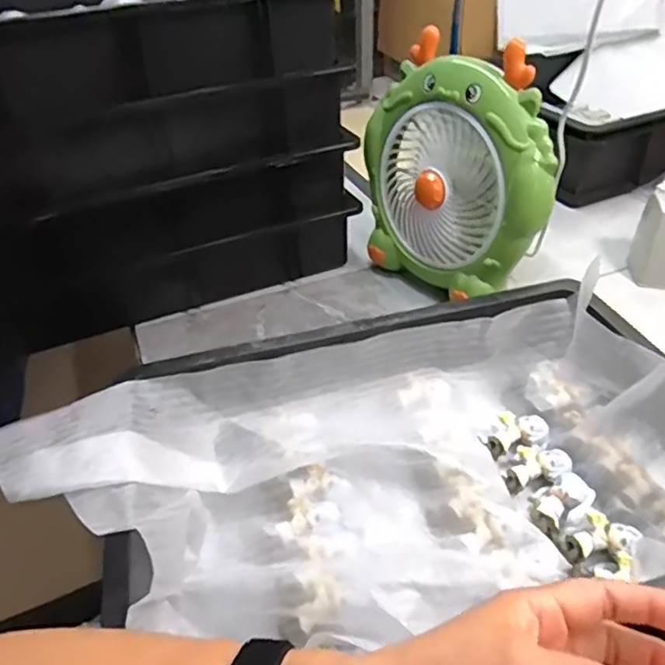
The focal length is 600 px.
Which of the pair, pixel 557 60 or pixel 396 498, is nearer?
pixel 396 498

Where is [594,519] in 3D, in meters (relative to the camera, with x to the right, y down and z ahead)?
(0.189, 0.135, 0.432)

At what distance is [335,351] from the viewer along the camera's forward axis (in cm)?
52.6

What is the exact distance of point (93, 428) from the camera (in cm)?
45.1

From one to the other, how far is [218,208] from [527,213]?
0.349m

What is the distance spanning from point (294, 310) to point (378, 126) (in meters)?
0.232

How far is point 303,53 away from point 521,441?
407 mm

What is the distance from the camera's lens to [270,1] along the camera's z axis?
52.4cm

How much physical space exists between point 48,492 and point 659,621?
1.176 ft

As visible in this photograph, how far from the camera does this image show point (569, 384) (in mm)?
546

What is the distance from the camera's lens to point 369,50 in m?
1.220

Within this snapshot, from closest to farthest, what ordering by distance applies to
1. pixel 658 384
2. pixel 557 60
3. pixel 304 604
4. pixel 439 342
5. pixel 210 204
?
pixel 304 604
pixel 658 384
pixel 439 342
pixel 210 204
pixel 557 60

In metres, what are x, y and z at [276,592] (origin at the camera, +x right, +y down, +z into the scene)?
(-0.037, 0.172, 0.396)

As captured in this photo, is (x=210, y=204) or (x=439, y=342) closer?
(x=439, y=342)

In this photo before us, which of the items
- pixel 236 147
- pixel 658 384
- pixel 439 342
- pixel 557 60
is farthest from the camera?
pixel 557 60

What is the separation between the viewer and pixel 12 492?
1.269 ft

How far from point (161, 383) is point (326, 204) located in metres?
0.317

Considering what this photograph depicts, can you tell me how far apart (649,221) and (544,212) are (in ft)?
0.634

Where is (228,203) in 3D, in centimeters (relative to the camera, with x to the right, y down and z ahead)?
(-12.1, -15.1, 70.0)

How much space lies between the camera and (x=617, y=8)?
101.5 centimetres

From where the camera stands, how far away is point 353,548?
1.378 feet

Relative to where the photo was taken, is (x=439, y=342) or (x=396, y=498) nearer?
(x=396, y=498)

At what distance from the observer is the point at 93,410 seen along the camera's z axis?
465 mm
